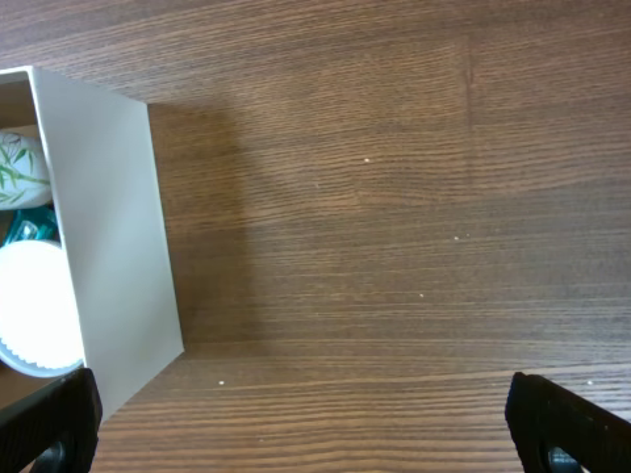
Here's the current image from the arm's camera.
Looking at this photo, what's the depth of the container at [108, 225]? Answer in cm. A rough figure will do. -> 24 cm
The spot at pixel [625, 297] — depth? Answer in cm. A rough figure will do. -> 27 cm
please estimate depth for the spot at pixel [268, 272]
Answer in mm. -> 304 mm
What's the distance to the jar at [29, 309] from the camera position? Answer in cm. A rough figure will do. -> 24 cm
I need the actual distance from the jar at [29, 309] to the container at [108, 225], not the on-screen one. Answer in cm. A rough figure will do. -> 7 cm
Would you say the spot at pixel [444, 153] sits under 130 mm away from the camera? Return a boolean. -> false
